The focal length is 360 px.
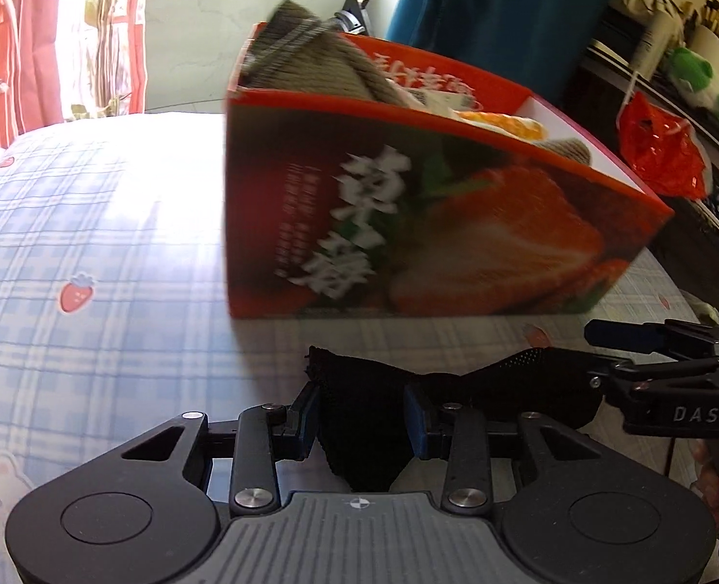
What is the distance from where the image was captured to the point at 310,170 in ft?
0.450

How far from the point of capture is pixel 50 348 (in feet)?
0.491

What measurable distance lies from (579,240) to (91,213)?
357 millimetres

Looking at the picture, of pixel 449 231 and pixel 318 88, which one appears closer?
pixel 318 88

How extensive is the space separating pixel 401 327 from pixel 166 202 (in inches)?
8.09

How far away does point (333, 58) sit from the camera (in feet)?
0.469

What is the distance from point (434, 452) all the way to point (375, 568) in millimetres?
57

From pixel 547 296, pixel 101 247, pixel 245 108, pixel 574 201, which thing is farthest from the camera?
pixel 547 296

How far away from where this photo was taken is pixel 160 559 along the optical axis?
1.49 inches

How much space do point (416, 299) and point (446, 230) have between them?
5.5 centimetres

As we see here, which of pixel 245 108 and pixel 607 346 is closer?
pixel 245 108

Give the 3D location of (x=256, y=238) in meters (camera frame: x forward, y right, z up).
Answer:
(0.158, -0.046, 0.024)

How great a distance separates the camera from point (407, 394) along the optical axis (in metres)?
0.127

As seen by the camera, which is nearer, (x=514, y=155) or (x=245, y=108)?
(x=245, y=108)

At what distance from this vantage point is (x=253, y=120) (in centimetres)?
11.6

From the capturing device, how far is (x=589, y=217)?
0.187m

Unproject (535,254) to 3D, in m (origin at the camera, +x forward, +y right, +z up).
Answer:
(0.205, 0.109, 0.024)

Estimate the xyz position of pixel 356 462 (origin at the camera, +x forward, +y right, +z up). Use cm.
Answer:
(14.5, -0.1, -7.4)

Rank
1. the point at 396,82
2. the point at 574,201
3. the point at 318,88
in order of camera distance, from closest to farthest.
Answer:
the point at 318,88
the point at 574,201
the point at 396,82

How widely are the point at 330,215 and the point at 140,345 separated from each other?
0.410 ft

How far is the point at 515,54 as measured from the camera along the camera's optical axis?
1.356ft

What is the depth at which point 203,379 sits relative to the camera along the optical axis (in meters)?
0.171

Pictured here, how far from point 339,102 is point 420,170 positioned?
0.047 m
